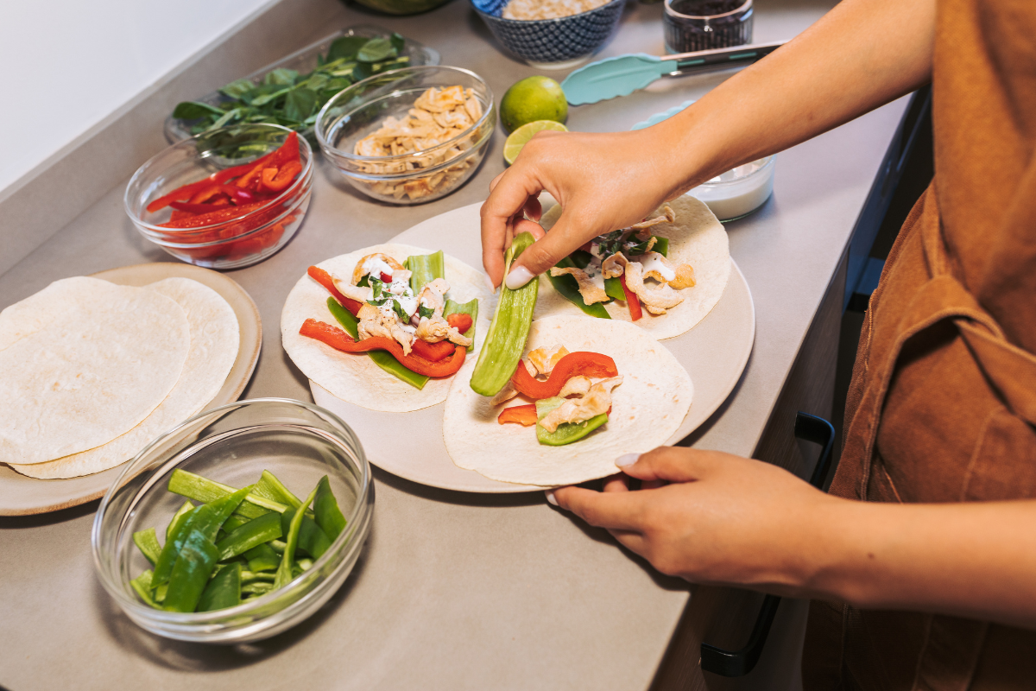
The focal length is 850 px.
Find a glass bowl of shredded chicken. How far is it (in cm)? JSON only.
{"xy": [409, 133], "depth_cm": 69.8}
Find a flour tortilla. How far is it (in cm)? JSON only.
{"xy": [597, 450], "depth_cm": 46.4}
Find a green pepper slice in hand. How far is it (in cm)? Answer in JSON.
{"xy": [507, 327], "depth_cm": 52.0}
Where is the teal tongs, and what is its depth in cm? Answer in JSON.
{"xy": [651, 69], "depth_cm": 74.3}
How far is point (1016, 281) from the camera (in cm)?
35.7
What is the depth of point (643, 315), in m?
0.548
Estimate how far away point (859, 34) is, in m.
0.461
